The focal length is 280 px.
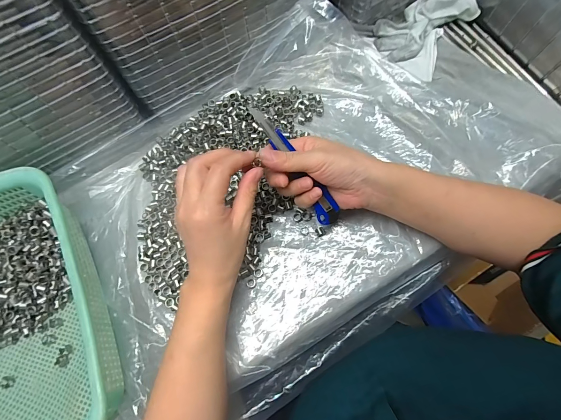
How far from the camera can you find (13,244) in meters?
0.326

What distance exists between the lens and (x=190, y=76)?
1.167 feet

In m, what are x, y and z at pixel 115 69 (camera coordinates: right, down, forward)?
(-0.178, -0.152, 0.302)

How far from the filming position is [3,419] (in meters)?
0.286

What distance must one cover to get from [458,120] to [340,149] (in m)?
0.191

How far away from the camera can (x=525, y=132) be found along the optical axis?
1.118ft

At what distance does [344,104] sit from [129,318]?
0.377 m

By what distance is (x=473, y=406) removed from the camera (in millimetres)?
185

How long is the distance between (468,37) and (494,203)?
0.934ft

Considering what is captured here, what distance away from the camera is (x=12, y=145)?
0.297 m

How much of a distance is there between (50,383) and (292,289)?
0.903 feet

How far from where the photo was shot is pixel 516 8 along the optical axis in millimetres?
362

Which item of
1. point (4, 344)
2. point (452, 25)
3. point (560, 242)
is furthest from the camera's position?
point (452, 25)

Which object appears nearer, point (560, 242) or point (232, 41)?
point (560, 242)

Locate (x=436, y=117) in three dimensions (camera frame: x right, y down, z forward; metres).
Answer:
(0.200, -0.119, 0.359)

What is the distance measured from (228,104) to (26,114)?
21.6cm

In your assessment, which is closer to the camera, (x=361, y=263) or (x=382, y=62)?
(x=361, y=263)

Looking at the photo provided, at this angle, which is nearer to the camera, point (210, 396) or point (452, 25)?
point (210, 396)

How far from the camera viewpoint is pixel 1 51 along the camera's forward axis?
0.237 m

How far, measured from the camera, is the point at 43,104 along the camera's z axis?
0.932 ft

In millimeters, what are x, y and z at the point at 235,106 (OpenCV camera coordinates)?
(-61, -141, 380)

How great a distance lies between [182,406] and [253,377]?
75 millimetres

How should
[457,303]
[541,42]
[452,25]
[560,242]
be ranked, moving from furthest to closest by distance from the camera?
[457,303] > [452,25] > [541,42] > [560,242]
